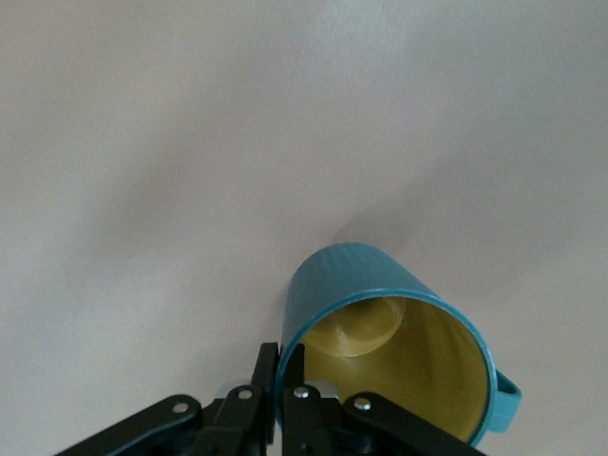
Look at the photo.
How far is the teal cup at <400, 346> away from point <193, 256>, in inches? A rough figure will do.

Around 6 in

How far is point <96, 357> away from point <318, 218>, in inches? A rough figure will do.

Around 8 in

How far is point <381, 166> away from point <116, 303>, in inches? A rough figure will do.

Around 8 in

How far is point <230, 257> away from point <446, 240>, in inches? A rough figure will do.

Around 6 in

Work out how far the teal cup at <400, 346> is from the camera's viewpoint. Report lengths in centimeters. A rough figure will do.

Around 21 cm

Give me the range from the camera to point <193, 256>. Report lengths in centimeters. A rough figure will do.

Around 25 cm

